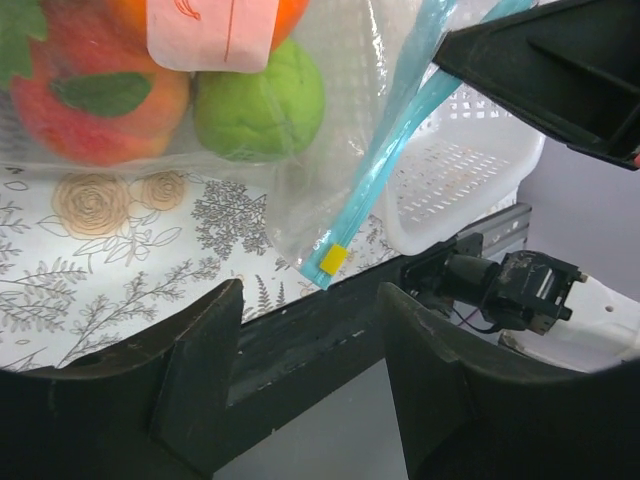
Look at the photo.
Please find the distance between the food at (83, 47) and the gripper's fingertips. Give it in cm. The separation between the fingertips and the food at (83, 47) measures 11.1 cm.
Please find the distance between the orange at (134, 25) and the gripper's fingertips. Give it in cm. The separation between the fingertips and the orange at (134, 25) measures 10.3 cm.
